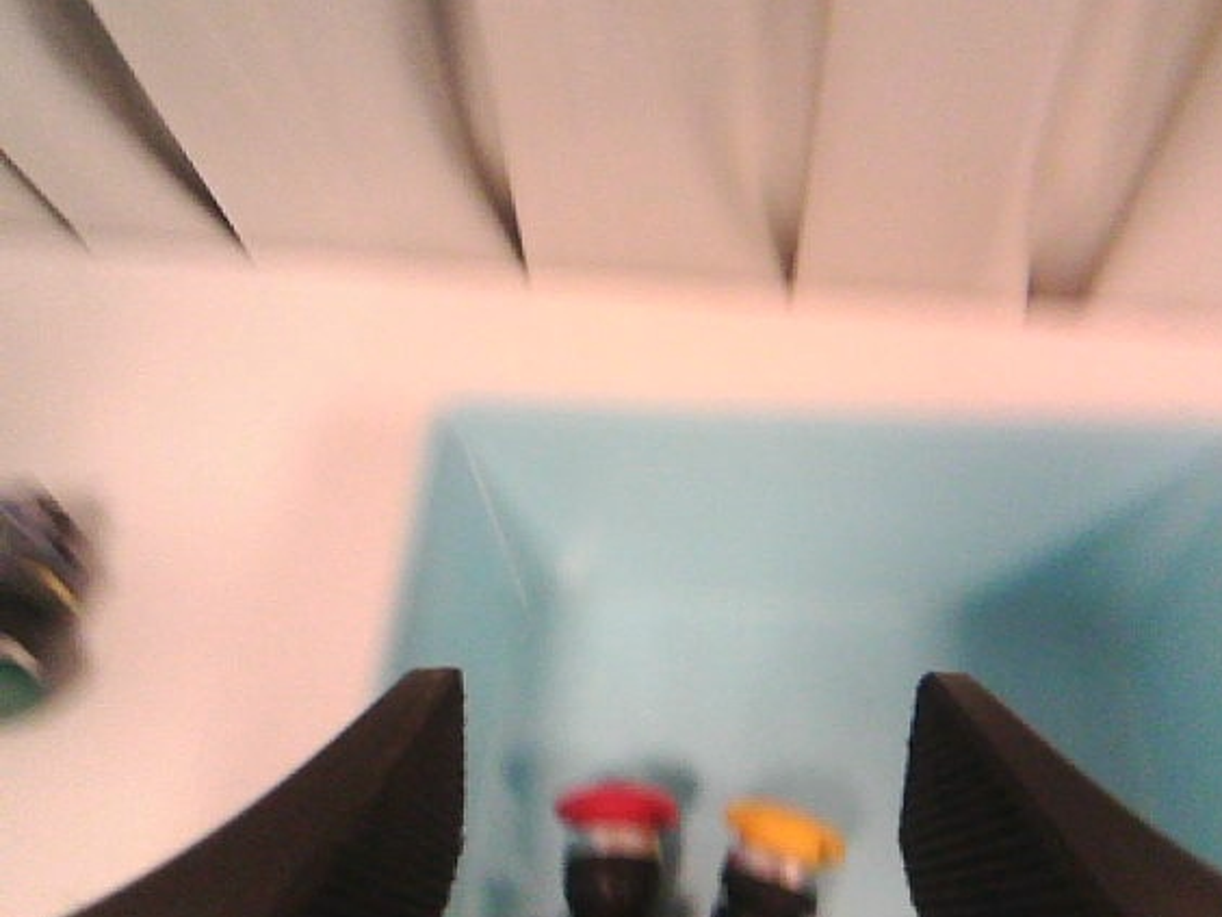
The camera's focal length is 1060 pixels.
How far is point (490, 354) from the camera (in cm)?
45.8
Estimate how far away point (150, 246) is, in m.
0.49
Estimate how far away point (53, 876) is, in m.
0.35
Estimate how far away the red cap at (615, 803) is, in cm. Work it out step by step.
Real size ~ 3.6 cm
Edges: (557, 802), (677, 806)
Size in the image = sqrt((677 - 557)**2 + (806 - 802)**2) = 120 px
Depth = focal length * real size / size in the image = 1060 * 3.6 / 120 = 31.8 cm
